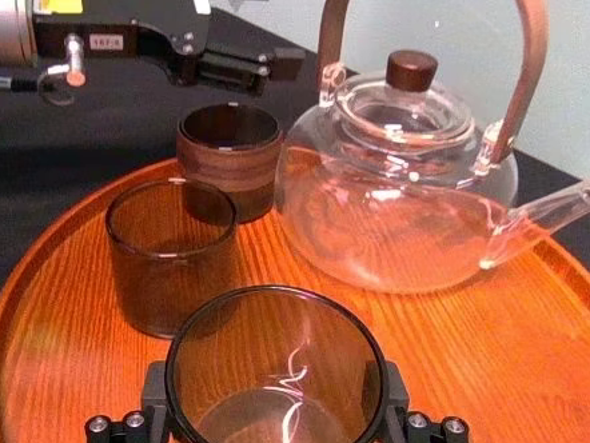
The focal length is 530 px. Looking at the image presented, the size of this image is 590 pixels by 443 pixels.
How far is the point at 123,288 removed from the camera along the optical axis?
0.262m

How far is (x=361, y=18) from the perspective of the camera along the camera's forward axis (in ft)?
1.953

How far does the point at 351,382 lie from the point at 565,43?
14.82 inches

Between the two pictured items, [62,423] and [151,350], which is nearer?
[62,423]

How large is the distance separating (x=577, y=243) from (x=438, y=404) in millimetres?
189

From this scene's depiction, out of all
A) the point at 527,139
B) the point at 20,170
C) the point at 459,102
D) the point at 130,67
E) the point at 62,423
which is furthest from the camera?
the point at 130,67

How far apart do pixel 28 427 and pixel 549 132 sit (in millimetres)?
450

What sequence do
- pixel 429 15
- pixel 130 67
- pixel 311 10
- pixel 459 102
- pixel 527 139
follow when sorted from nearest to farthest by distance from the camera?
pixel 459 102
pixel 527 139
pixel 429 15
pixel 130 67
pixel 311 10

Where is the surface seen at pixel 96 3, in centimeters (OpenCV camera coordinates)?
(-11.2, -12.3, 28.7)

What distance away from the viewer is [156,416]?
0.155 m

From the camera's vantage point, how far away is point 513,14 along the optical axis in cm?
46.2

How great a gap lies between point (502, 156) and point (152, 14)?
206 millimetres

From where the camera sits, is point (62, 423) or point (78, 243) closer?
point (62, 423)

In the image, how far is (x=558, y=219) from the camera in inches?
10.77

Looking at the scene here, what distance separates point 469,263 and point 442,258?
18 mm

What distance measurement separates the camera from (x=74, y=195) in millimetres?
373

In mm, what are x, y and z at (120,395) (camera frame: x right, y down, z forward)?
(-82, 82, 242)

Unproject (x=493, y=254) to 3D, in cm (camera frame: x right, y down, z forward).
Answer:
(10.8, 1.8, 29.8)

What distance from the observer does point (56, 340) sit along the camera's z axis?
26.4 centimetres

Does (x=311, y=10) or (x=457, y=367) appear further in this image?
(x=311, y=10)

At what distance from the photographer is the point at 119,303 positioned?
0.277m

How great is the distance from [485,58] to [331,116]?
25.1cm

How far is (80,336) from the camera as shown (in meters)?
0.267
